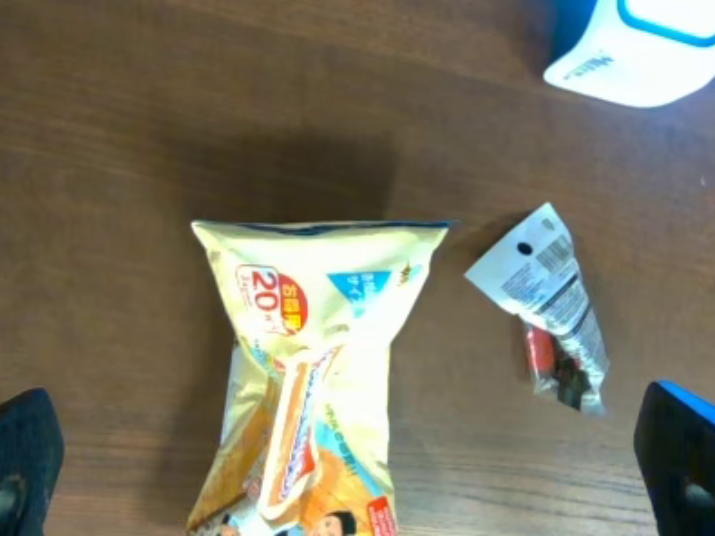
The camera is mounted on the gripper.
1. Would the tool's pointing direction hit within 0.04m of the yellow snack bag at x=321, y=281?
No
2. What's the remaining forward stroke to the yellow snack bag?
0.17m
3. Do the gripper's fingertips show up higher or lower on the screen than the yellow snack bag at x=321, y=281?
Lower
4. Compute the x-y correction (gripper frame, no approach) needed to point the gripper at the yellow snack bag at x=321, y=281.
0.02m left, 0.08m down
